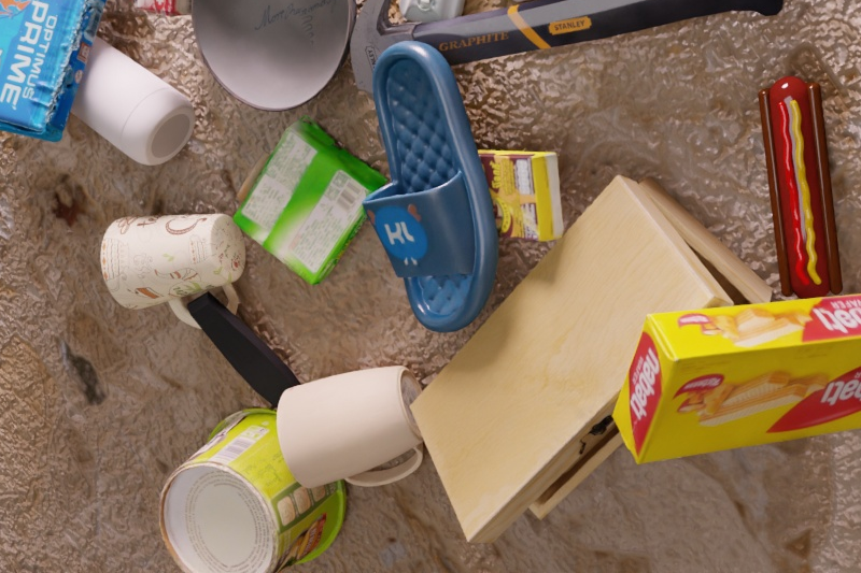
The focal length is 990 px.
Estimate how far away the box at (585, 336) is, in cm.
71.0
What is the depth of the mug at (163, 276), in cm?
85.6
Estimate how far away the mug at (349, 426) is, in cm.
80.9
